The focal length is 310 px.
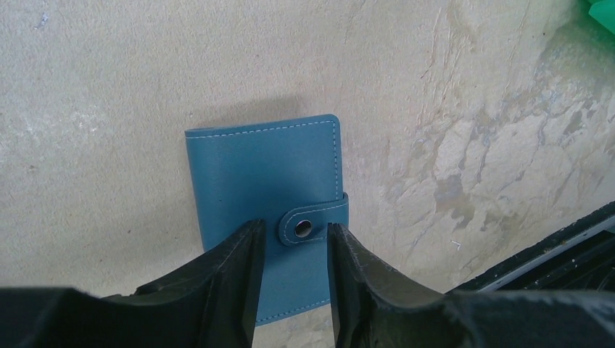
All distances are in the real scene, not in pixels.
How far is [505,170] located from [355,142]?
0.132 metres

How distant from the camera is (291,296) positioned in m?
0.166

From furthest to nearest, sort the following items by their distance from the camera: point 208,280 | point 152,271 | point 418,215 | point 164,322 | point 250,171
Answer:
point 418,215
point 152,271
point 250,171
point 208,280
point 164,322

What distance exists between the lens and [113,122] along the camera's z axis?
0.464 ft

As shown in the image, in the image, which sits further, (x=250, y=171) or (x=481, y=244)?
(x=481, y=244)

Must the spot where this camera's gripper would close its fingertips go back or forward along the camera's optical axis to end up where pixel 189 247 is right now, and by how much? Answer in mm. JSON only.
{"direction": "forward", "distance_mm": 20}

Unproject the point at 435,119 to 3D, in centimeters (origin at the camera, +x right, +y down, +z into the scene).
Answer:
(8.0, -3.6, 20.2)

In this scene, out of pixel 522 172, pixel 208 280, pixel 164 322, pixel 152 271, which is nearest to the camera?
pixel 164 322

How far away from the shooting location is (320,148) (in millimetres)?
151

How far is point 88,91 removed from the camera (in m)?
0.135

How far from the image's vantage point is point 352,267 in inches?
3.48

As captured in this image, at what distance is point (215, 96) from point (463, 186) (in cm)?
17.9

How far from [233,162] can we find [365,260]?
0.244ft

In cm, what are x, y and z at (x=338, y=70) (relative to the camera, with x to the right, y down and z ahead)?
(1.5, -5.7, 17.1)

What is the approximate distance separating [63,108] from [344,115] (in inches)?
5.29

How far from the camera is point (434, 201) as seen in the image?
21.9 centimetres

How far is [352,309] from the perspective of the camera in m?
0.075

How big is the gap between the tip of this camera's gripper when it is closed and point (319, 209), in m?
0.016

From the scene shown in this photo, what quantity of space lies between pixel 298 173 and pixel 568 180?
0.255 metres

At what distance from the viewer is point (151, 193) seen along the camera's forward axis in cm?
15.5

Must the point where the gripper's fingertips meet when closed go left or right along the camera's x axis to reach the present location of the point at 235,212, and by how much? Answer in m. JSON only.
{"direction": "left", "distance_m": 0.028}

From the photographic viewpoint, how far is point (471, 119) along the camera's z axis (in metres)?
0.212

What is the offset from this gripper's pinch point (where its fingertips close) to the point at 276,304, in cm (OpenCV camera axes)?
(-1.1, 4.3, 1.6)

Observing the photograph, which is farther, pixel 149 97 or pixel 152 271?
pixel 152 271

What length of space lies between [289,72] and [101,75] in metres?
0.085

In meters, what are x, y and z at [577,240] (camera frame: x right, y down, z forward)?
(0.251, 0.061, 0.292)

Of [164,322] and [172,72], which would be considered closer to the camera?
[164,322]
